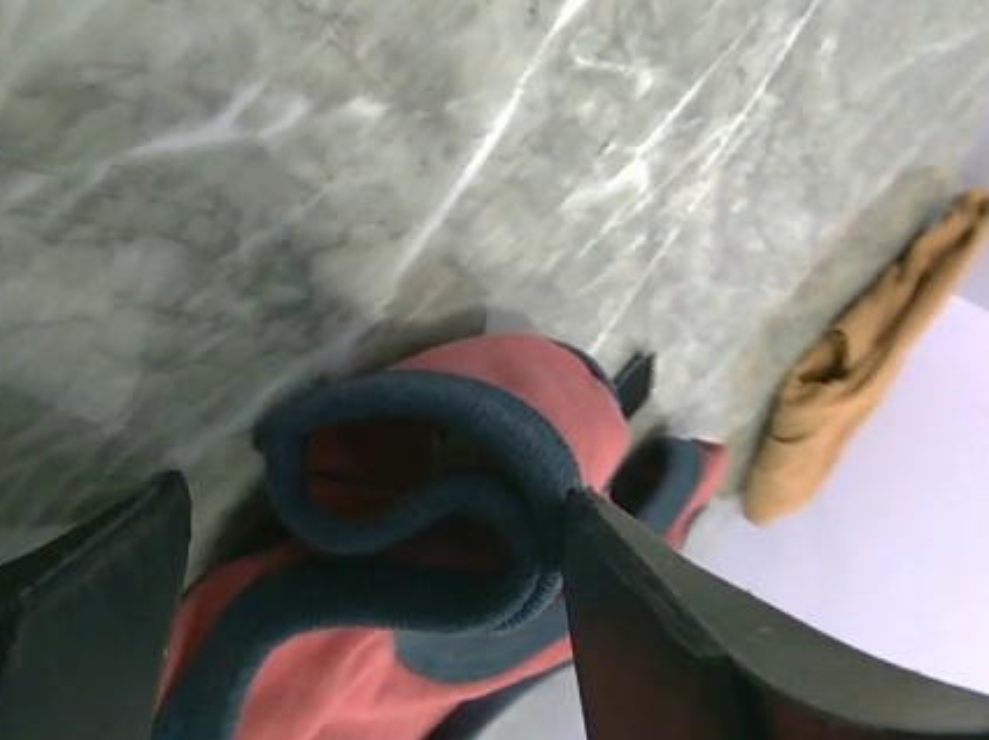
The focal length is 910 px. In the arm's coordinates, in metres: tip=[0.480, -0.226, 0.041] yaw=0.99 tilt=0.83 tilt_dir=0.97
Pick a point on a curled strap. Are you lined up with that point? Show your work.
Curled strap: at (420, 506)
Spot straight below the gripper: (288, 433)
Gap right in the picture ≈ 0.009 m
Gap up in the picture ≈ -0.008 m
Picture right, in the arm's axes = (cos(yaw), sin(yaw)) = (cos(0.99), sin(0.99)) = (0.549, 0.836)
Picture up, in the arm's axes = (-sin(yaw), cos(yaw)) = (-0.836, 0.549)
Move = gap right * picture right + gap up * picture up = 0.009 * (0.549, 0.836) + (-0.008) * (-0.836, 0.549) = (0.012, 0.003) m
New position = tip + move = (0.480, -0.226) + (0.012, 0.003) = (0.492, -0.223) m
Length of the move = sqrt(0.012^2 + 0.003^2) = 0.012 m
Lined up (within 0.02 m)? 0.012 < 0.02, so yes
